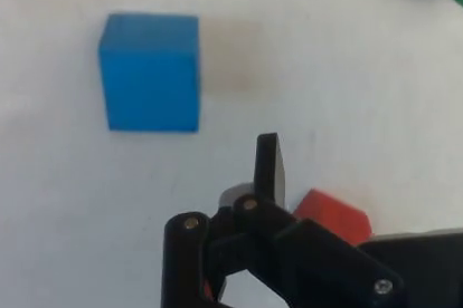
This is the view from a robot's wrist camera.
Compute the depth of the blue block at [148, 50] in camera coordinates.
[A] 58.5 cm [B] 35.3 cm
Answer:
[B] 35.3 cm
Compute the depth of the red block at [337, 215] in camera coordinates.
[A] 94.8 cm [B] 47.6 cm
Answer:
[B] 47.6 cm
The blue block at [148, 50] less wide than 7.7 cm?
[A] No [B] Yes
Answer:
[B] Yes
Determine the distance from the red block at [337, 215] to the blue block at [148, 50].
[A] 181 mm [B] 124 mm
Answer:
[A] 181 mm
